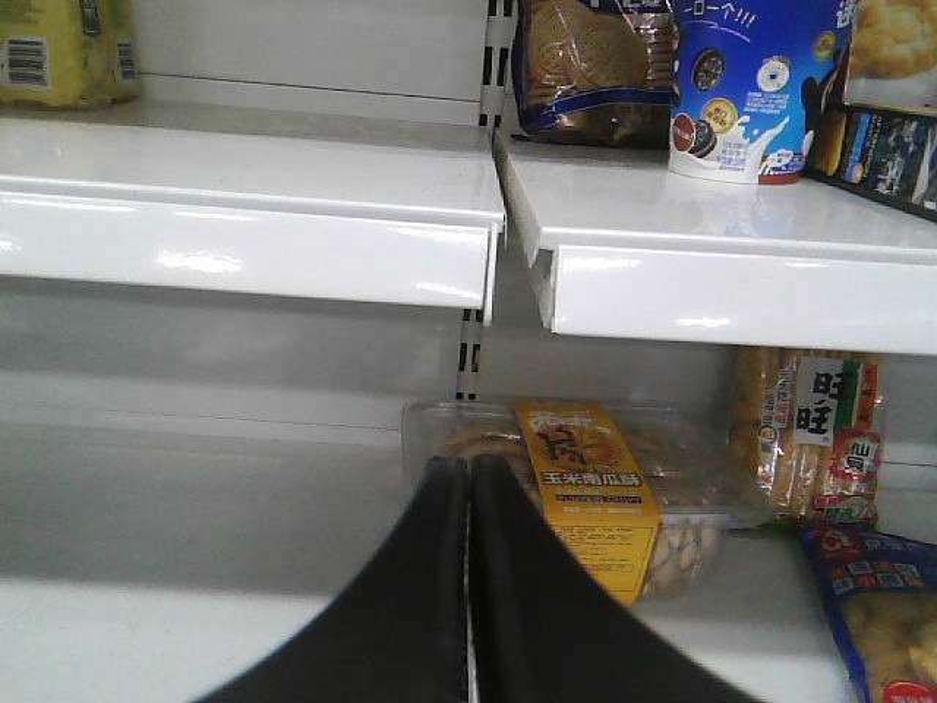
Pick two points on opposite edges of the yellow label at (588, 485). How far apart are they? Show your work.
True size ≈ 15.9 cm
Edges: (544, 402), (641, 585)
Size in the image = √((641 - 544)² + (585 - 402)²) = 207 px
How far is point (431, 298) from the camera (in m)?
0.26
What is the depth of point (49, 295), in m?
0.64
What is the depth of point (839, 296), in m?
0.23
